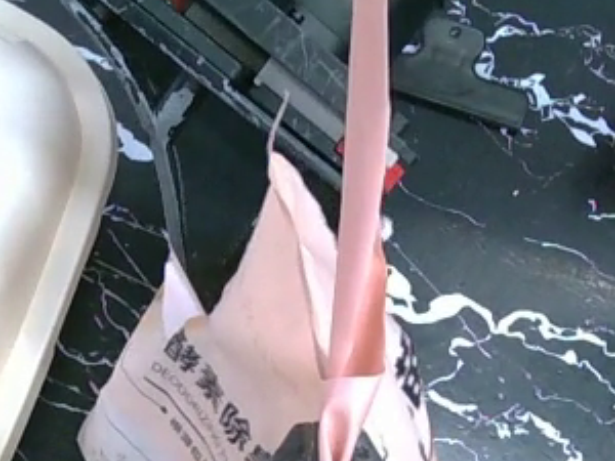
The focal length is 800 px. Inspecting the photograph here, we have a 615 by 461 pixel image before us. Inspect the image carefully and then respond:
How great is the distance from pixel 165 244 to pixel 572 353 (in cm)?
22.0

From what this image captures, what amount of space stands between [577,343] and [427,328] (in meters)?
0.080

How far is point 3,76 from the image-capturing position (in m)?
0.325

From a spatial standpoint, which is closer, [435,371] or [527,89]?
[435,371]

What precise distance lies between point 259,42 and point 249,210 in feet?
0.153

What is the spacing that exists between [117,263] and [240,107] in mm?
217

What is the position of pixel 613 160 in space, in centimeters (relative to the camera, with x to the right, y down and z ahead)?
(17.1, -3.8, 44.7)

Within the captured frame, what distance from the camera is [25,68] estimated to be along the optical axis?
329 millimetres

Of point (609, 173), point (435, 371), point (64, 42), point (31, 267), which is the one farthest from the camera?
point (609, 173)

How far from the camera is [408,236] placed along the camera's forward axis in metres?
0.426

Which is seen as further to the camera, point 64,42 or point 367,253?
point 64,42

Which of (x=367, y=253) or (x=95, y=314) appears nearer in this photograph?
(x=367, y=253)

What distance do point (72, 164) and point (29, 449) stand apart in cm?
14.7

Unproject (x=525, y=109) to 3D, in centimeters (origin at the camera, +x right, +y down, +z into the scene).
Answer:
(12.1, -6.6, 44.8)

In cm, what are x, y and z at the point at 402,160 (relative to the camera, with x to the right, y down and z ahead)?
(2.7, -1.9, 22.8)

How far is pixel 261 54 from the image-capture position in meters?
0.217

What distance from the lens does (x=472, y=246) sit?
0.426 meters

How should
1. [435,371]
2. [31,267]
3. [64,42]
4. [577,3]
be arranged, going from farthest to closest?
[577,3] > [435,371] > [64,42] > [31,267]

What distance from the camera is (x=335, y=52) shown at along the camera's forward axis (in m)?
0.226

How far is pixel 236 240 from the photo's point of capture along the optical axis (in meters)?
0.233

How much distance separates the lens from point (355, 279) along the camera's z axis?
0.118 meters

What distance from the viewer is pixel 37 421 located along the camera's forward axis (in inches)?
15.18

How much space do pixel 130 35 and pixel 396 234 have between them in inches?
9.15
